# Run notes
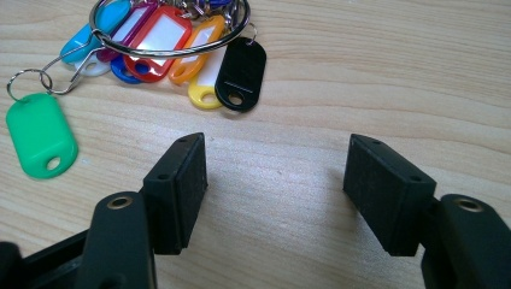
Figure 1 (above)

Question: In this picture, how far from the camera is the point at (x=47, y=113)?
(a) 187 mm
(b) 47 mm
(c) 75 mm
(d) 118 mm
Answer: d

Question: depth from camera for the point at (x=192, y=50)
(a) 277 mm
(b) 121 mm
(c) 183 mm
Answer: b

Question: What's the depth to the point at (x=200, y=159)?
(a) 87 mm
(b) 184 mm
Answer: a

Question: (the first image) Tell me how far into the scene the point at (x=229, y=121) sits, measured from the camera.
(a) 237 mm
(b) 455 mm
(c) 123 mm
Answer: c

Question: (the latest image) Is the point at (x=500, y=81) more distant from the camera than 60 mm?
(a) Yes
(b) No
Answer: a

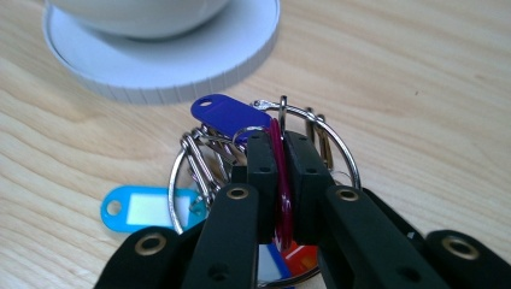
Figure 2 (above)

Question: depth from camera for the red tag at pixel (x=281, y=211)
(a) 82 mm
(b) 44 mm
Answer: a

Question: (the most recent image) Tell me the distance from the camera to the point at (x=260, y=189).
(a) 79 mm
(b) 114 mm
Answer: a

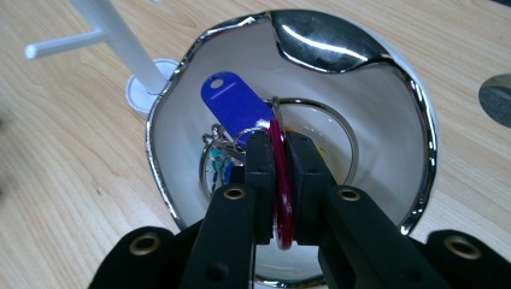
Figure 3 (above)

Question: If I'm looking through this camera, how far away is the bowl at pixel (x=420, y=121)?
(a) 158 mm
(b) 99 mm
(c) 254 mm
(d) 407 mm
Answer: b

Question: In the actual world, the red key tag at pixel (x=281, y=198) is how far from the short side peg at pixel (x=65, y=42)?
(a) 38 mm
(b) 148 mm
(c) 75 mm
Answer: b

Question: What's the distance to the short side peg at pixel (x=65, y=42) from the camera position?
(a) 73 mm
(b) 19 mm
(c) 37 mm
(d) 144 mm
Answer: d

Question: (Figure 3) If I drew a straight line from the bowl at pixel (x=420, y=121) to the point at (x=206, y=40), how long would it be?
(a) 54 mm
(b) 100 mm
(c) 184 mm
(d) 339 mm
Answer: b

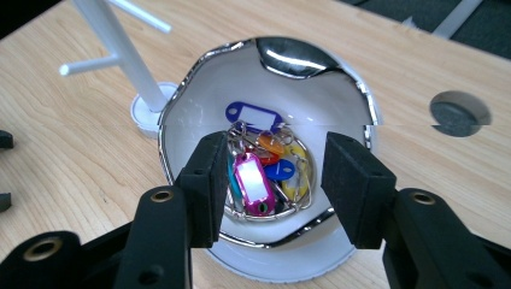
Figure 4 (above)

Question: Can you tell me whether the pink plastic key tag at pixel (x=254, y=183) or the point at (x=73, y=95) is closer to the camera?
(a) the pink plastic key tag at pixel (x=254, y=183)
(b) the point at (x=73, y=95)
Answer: a

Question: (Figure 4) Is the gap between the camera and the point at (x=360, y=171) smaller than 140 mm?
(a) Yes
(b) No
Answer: a

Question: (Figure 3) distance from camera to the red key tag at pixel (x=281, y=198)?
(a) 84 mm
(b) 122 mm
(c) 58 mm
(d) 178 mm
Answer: a

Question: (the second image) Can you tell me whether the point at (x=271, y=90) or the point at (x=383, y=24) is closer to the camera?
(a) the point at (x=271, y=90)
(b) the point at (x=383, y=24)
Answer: a

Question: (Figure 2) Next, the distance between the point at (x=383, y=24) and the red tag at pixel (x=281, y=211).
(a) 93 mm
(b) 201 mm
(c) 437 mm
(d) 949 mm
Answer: b

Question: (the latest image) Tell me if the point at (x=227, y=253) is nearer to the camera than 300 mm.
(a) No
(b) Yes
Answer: b

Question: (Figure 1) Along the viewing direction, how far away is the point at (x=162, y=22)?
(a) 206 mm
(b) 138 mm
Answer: b

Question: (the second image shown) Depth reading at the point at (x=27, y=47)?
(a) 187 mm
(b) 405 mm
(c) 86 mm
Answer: a

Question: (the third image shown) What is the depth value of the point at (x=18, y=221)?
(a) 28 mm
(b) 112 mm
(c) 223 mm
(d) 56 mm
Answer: c

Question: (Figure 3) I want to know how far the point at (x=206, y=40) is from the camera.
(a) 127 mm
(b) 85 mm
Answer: a

